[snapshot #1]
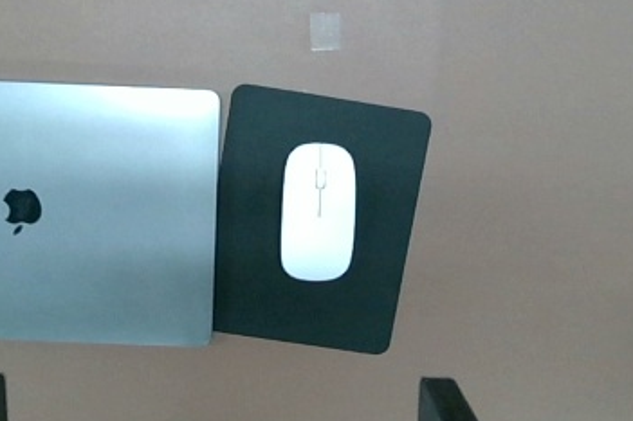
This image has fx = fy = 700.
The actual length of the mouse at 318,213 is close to 11 centimetres.
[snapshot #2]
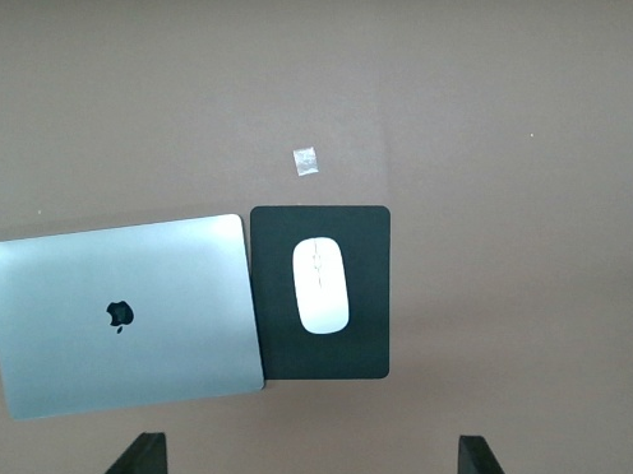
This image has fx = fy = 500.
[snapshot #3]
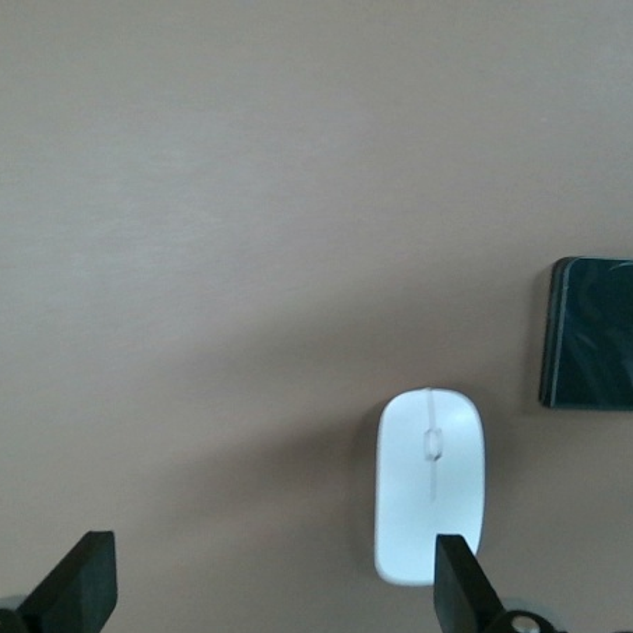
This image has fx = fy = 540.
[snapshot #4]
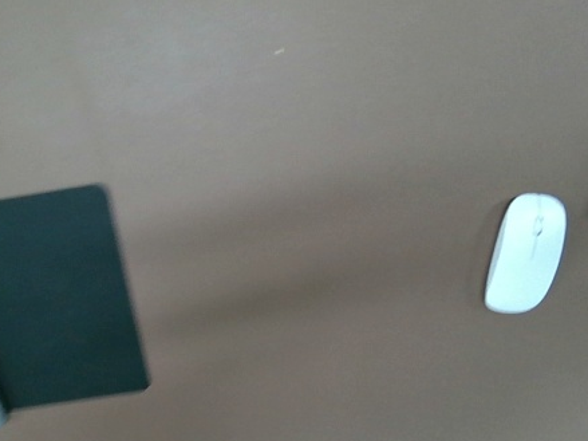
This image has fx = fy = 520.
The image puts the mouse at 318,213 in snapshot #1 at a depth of 55 centimetres.
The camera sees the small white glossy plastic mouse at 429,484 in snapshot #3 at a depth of 29 centimetres.
